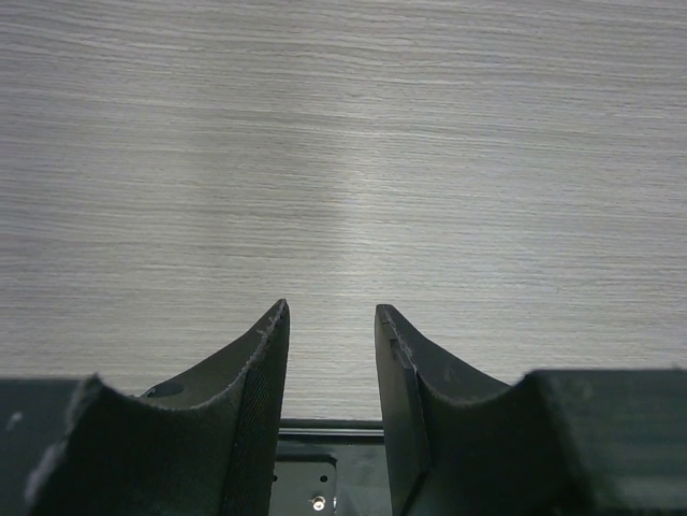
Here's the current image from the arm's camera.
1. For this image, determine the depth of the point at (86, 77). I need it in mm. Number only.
277
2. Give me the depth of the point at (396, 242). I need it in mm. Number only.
313
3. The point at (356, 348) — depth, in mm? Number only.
327
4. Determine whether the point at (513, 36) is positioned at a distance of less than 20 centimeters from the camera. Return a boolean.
false
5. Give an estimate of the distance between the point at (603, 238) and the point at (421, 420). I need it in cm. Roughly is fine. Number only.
32
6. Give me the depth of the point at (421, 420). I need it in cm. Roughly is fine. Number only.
7
